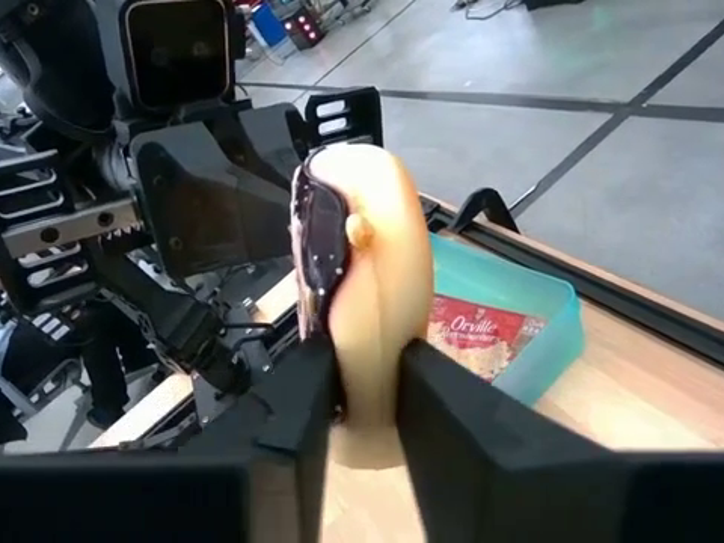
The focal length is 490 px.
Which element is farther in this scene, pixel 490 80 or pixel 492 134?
pixel 490 80

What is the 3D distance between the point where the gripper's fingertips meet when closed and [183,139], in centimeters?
11.8

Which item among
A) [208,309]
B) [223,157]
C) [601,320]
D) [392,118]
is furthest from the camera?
[392,118]

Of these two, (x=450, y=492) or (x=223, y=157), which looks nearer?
(x=450, y=492)

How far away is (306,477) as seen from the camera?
65 millimetres

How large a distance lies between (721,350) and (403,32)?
188.20 inches

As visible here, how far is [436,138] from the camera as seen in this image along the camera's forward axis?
9.189 ft

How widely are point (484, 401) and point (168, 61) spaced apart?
0.625ft

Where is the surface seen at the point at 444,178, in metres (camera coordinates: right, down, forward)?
(0.401, -0.460, 2.470)

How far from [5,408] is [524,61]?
318.2cm

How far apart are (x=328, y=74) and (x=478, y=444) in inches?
204.89

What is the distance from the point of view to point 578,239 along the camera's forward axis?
1732 mm

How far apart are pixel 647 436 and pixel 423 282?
0.37 meters

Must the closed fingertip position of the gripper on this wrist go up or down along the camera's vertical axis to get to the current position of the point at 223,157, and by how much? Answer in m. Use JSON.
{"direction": "up", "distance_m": 0.060}

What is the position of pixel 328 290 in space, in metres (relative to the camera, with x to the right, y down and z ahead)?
(-0.007, 0.004, 0.098)

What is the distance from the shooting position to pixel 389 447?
4.13 inches

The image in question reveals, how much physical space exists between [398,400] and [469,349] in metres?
0.42

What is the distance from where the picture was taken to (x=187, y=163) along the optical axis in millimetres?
174

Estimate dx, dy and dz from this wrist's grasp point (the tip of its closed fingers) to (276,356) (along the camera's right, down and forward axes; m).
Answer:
(-0.119, 0.099, 0.560)

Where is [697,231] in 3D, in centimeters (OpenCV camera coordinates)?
(97.7, -11.7, 151.2)

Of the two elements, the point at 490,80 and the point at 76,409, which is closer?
the point at 76,409

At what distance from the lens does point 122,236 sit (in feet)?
0.65

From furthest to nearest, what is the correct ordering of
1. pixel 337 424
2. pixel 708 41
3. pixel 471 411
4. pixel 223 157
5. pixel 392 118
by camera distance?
pixel 392 118 → pixel 708 41 → pixel 223 157 → pixel 337 424 → pixel 471 411

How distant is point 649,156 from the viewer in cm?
183.3

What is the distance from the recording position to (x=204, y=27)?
19.8 cm

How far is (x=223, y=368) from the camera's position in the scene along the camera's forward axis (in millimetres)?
639

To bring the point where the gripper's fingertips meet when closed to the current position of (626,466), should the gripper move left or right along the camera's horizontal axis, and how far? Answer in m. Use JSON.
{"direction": "right", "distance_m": 0.019}
